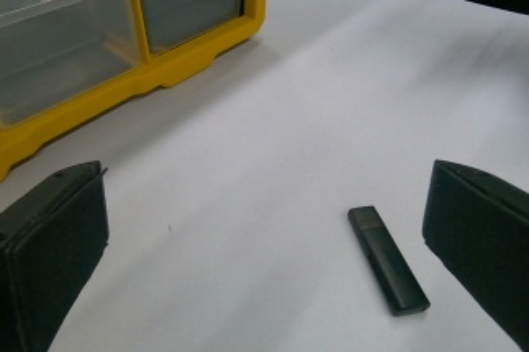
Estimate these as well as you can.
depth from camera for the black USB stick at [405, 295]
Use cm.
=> 17.0 cm.
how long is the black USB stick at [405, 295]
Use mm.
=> 60 mm.
